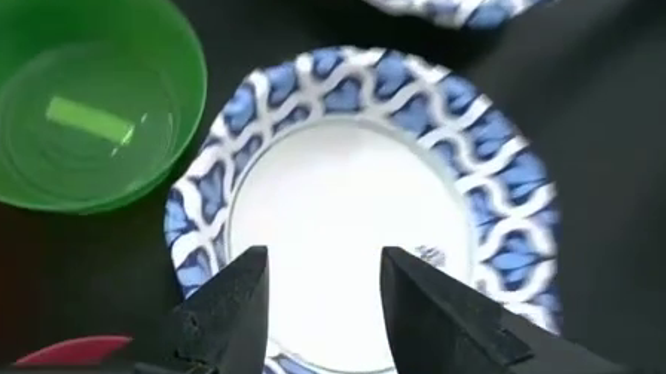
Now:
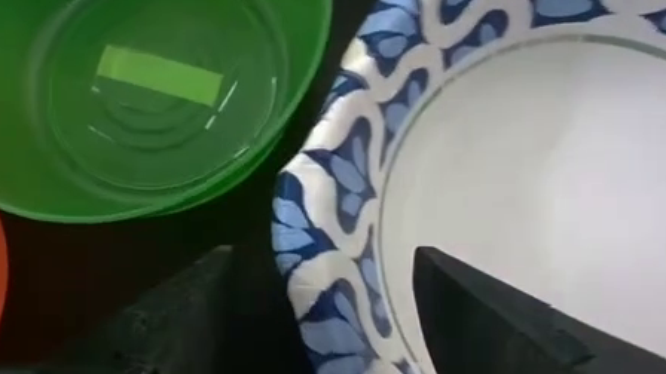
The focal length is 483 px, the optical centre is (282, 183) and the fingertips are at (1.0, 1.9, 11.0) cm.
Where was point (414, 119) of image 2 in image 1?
[253, 163]
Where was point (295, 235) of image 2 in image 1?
[177, 222]
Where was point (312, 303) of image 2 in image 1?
[185, 258]
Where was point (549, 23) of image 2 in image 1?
[333, 112]
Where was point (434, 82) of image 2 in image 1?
[266, 142]
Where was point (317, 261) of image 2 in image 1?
[189, 235]
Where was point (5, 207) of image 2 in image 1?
out of view
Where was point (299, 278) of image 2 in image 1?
[178, 244]
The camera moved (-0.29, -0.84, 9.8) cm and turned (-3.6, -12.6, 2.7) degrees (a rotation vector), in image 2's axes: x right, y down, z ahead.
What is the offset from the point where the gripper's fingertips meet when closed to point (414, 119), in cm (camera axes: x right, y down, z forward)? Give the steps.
Match in image 1: (253, 163)
Lens distortion: small
Without the rotation = (253, 163) rotated by (3.6, 12.6, -2.7) degrees = (358, 131)
Shift in x = 358 − 414 = -56 px
Pixels from centre = 358 − 282 = 76 px
Depth = (focal length × move right − pixels from centre × move ahead) / shift = (483 × (-0.29) − 76 × 9.8) / (-56) = (-140.07 − 744.8) / (-56) = -884.87 / (-56) = 15.8 cm
Right of the camera = (x − centre x) × depth / focal length = (414 − 282) × 15.8 / 483 = 4.3 cm
Down from the camera = (y − centre y) × depth / focal length = (119 − 183) × 15.8 / 483 = -2.1 cm
Offset = (right, down, depth) − fingertips = (4.3, -2.1, 15.8) − (1.0, 1.9, 11.0) = (3.3, -4.0, 4.8) cm
Would closing now pinch that exact spot? no
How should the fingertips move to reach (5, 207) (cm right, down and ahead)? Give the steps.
Match in image 1: out of view, so can't triangulate
Depth by eye ≈ 12.0 cm
Right of the camera = (x − centre x) × depth / focal length = (5 − 282) × 12.0 / 483 = -6.9 cm
Down from the camera = (y − centre y) × depth / focal length = (207 − 183) × 12.0 / 483 = 0.6 cm
Offset = (right, down, depth) − fingertips = (-6.9, 0.6, 12.0) − (1.0, 1.9, 11.0) = (-7.9, -1.3, 1.0) cm
Would closing now pinch that exact spot? no
